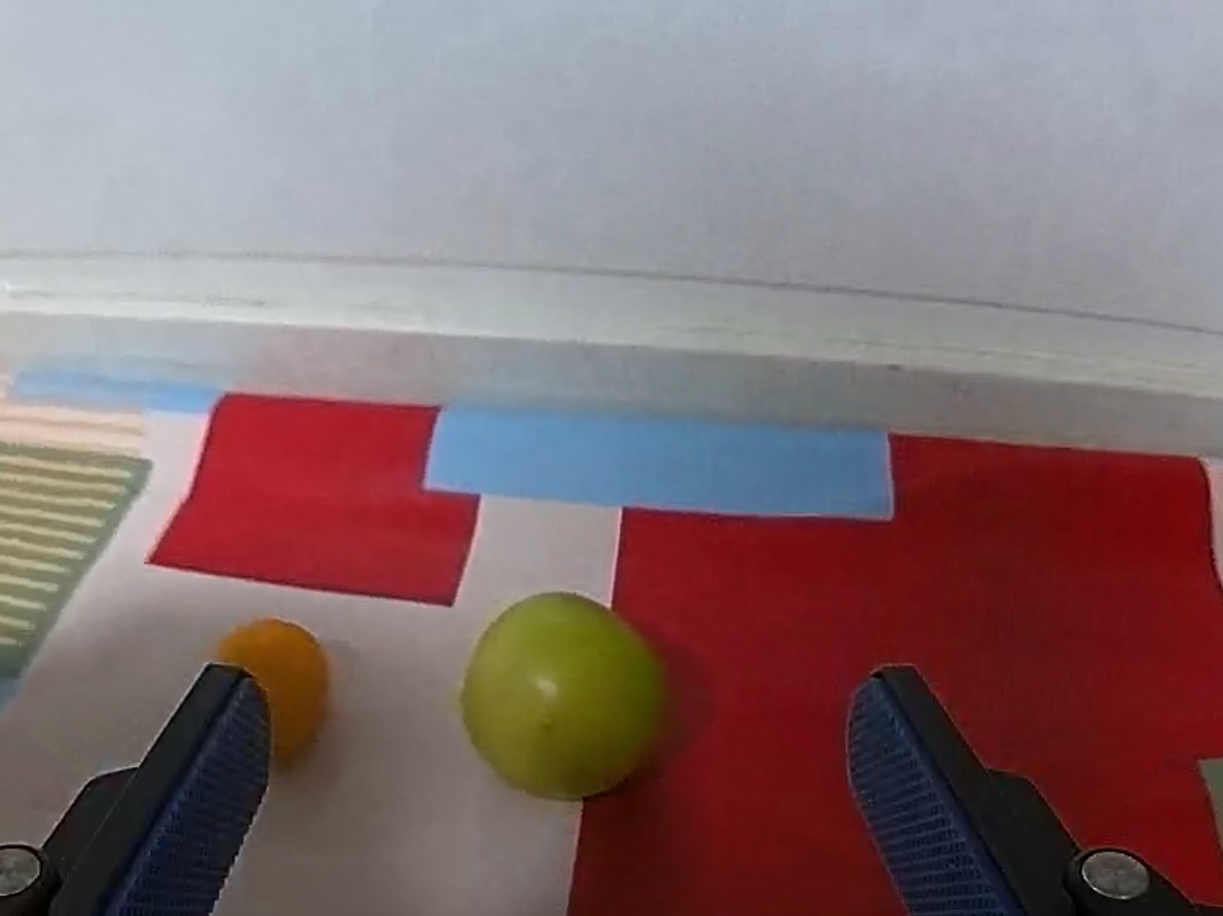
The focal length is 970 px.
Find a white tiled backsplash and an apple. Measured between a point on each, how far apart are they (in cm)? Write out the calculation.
White tiled backsplash: pixel (622, 39), depth ≈ 28.9 cm
Apple: pixel (559, 696), depth ≈ 20.7 cm
Offset in the image plane ≈ 18.1 cm
Depth offset = 28.9 - 20.7 = 8.2 cm
Straight-line distance = sqrt(offset in the image plane^2 + depth offset^2) = sqrt(18.1^2 + 8.2^2) = 19.9 cm
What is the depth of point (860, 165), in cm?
30.1
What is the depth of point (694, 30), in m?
0.285
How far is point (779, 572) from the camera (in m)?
0.287
